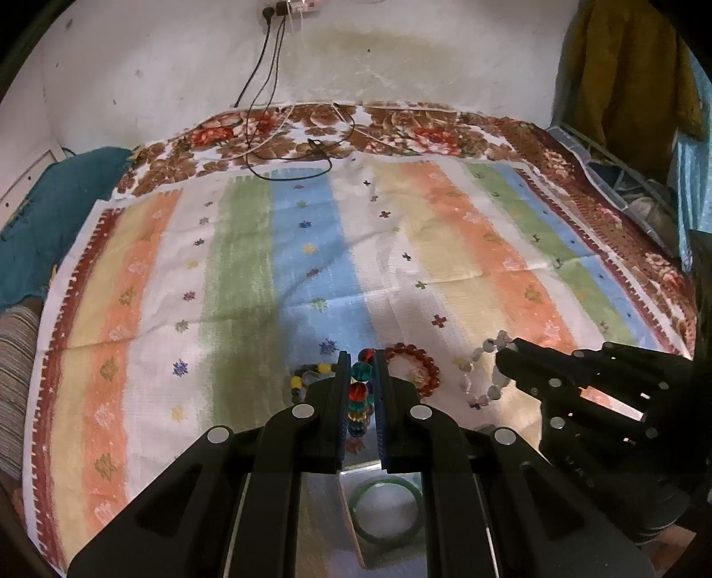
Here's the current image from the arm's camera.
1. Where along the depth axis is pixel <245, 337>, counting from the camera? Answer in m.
Approximately 0.306 metres.
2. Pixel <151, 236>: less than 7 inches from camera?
nope
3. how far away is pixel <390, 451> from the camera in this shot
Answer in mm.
Its depth is about 65 millimetres.
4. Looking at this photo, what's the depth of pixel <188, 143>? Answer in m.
It's roughly 0.606 metres from the lens.
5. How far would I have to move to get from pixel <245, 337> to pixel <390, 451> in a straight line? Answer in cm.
approx 28.1 centimetres
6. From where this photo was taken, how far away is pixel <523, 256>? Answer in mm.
About 439 millimetres.
